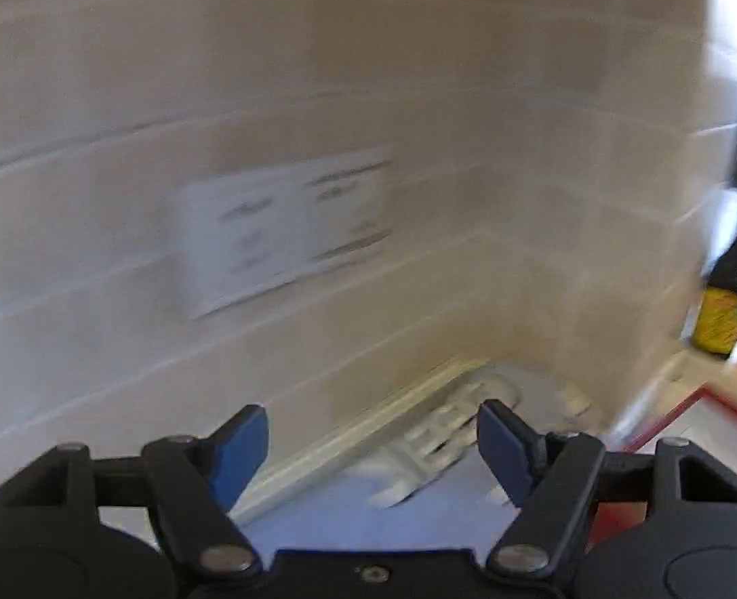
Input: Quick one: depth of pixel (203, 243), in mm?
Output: 303
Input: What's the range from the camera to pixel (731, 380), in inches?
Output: 21.5
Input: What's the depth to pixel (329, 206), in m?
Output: 0.356
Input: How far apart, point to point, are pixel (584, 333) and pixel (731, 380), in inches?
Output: 11.9
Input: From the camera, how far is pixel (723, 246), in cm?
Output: 54.1
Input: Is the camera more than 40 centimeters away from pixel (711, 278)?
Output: yes
